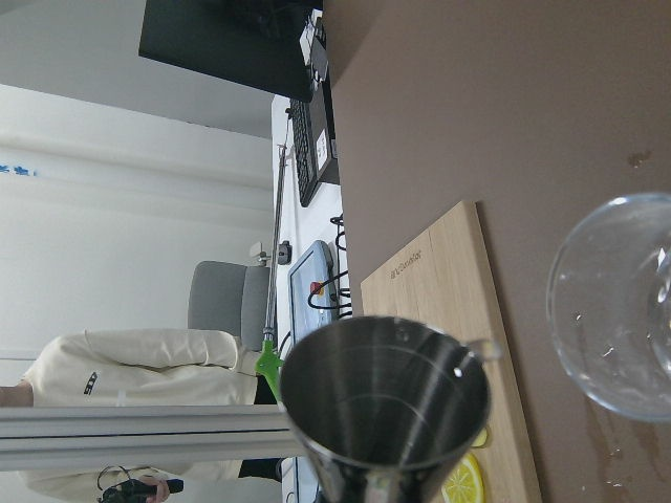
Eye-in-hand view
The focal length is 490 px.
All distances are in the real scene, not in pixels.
dist pixel <141, 154> to pixel <314, 355>	98.4 inches
point-to-point distance pixel <502, 388>–pixel <476, 322>	2.6 inches
pixel <509, 283> range from camera	17.8 inches
depth reading for pixel <502, 388>	16.6 inches
